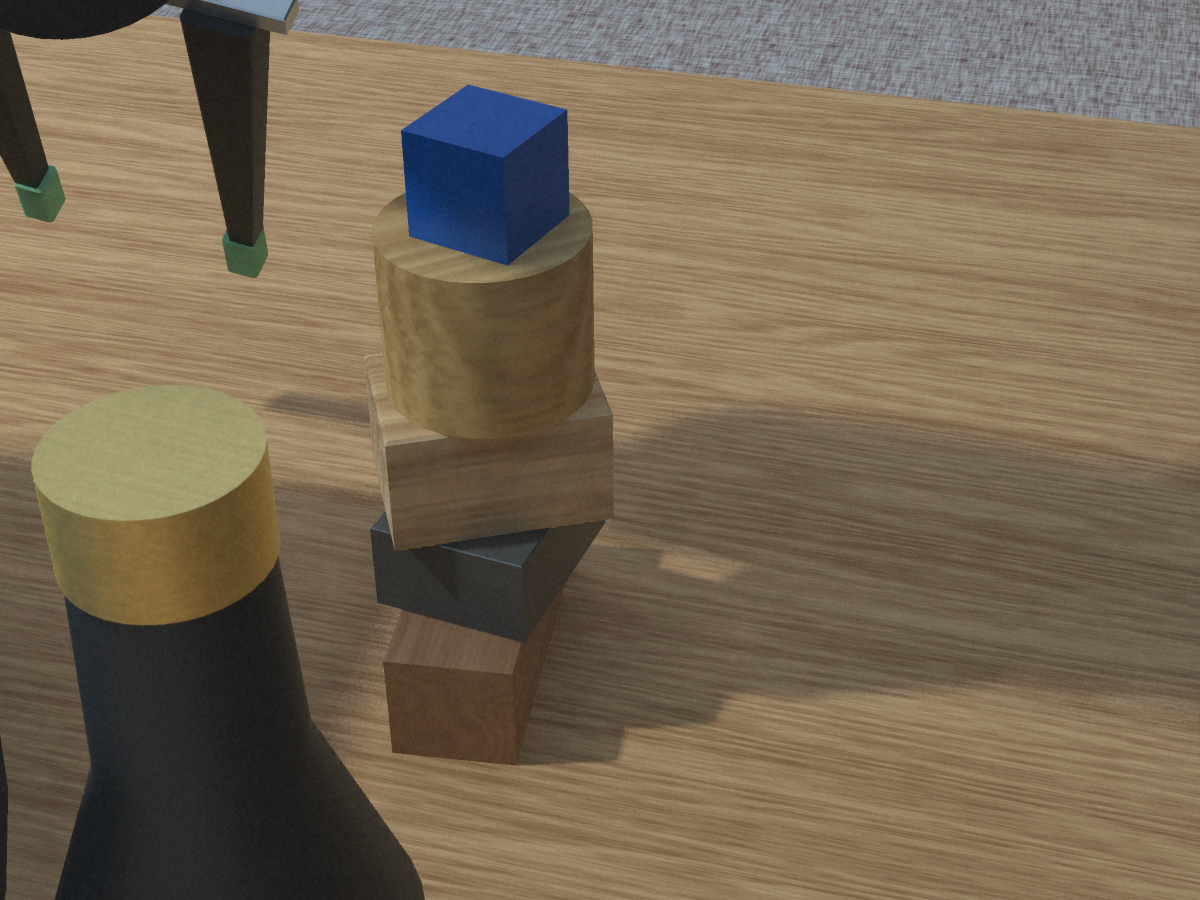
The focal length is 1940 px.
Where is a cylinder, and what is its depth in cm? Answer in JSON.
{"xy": [486, 329], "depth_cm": 46.7}
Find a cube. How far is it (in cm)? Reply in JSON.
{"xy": [486, 173], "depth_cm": 45.4}
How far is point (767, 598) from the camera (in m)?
0.582
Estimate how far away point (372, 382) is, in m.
0.508
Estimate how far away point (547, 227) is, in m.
0.478
